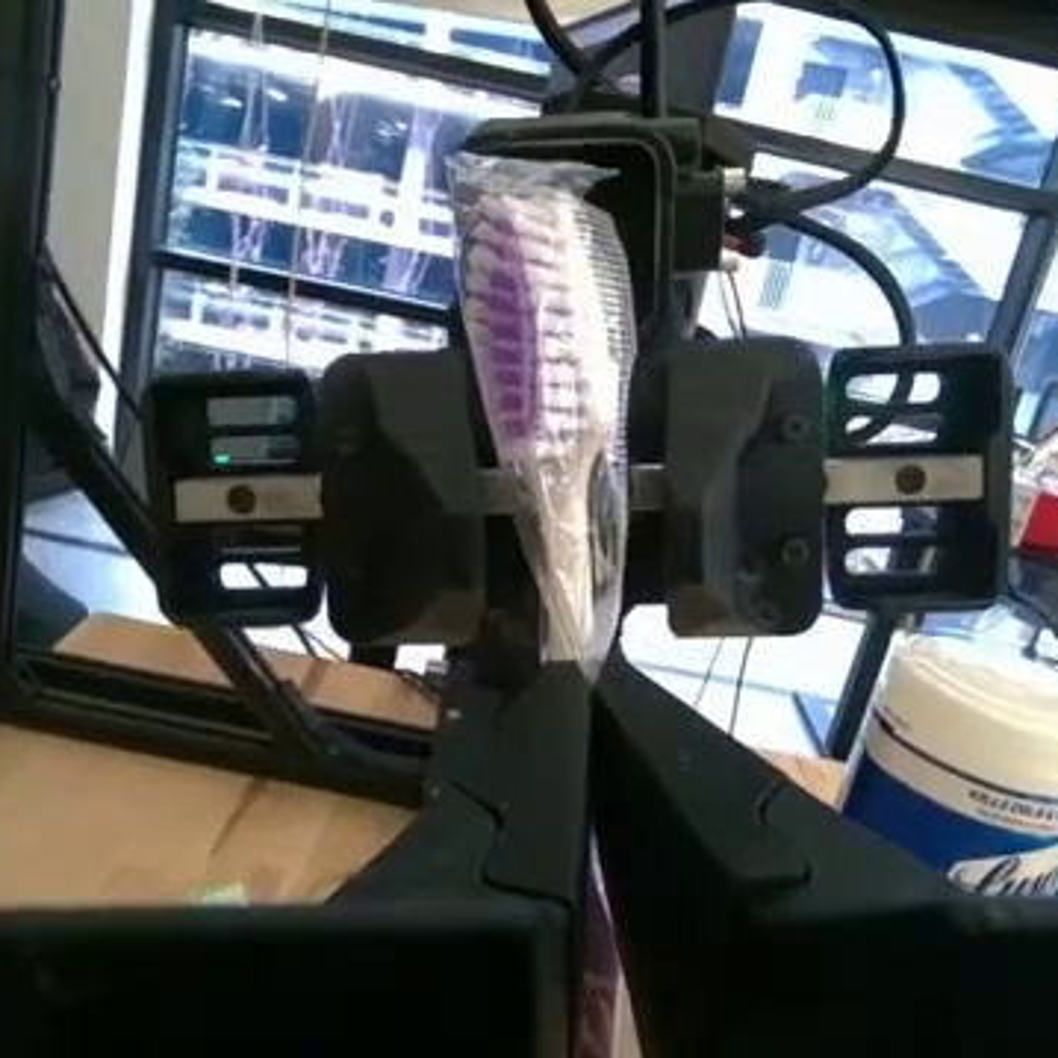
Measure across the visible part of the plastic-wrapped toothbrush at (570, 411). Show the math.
Real span ≈ 1.7 cm
Edge pixels: (486, 420), (627, 406)
Span in pixels = sqrt((627 - 486)^2 + (420 - 406)^2) = 142 px
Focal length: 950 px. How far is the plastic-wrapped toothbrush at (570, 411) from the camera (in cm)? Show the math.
Distance from the camera = focal length * real span / span in pixels = 950 * 1.7 / 142 = 11.4 cm
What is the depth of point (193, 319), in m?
3.391
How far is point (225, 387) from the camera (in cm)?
20.6
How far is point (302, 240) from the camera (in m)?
3.316
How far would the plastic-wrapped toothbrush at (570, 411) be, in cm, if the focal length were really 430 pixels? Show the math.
Distance from the camera = focal length * real span / span in pixels = 430 * 1.7 / 142 = 5.1 cm
